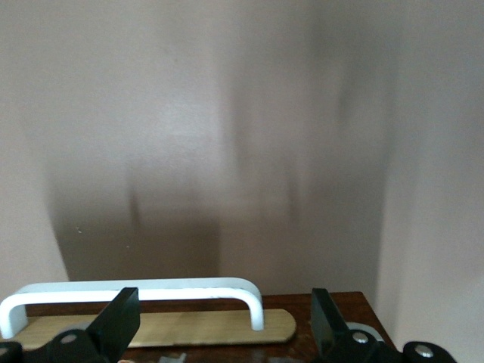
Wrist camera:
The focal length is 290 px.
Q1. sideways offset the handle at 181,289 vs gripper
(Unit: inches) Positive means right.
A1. -1.1

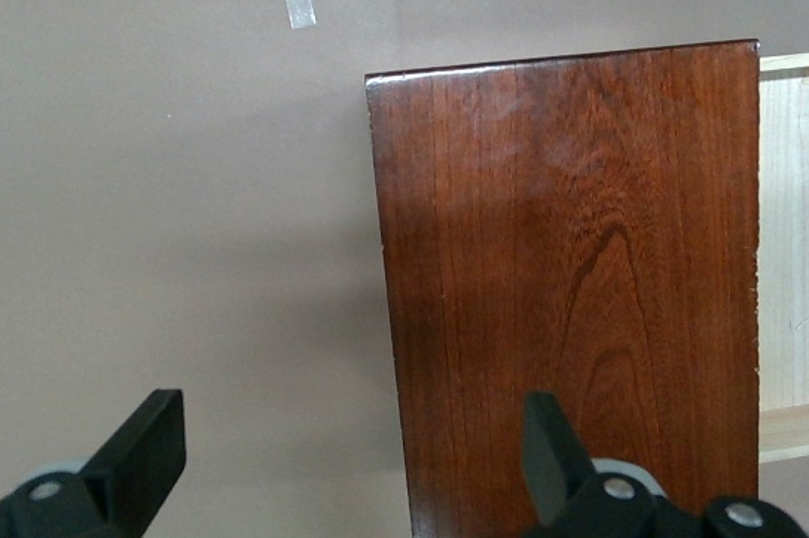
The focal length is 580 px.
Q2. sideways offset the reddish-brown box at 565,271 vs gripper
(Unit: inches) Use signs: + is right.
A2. +5.0

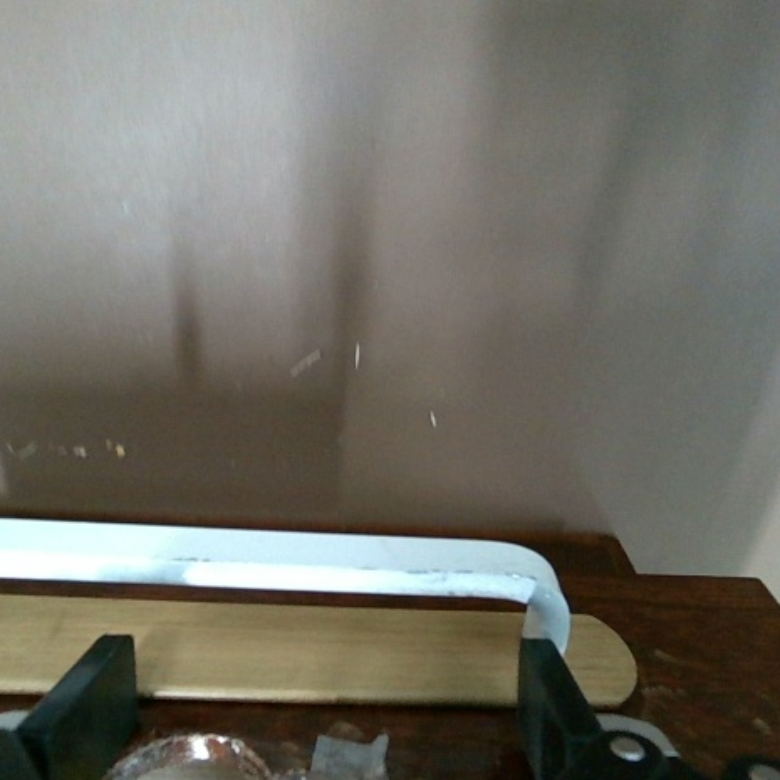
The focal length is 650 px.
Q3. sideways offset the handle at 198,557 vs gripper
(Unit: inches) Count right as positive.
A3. -1.4

